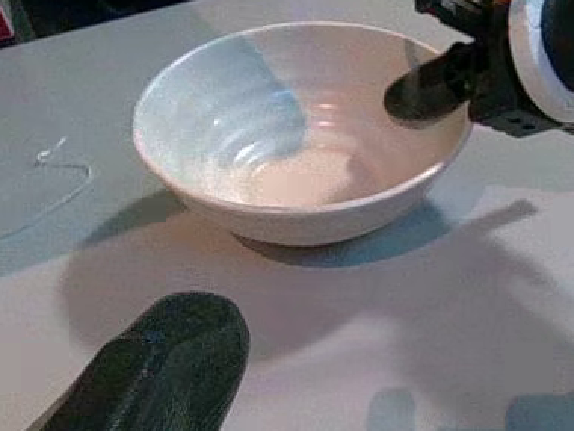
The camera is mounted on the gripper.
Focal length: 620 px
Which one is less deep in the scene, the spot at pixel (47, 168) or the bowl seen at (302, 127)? the bowl seen at (302, 127)
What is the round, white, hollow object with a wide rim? It is a bowl.
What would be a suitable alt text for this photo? Dark robot gripper fingers near a white bowl on a pale tabletop, with shadows cast across the surface.
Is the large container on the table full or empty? Empty
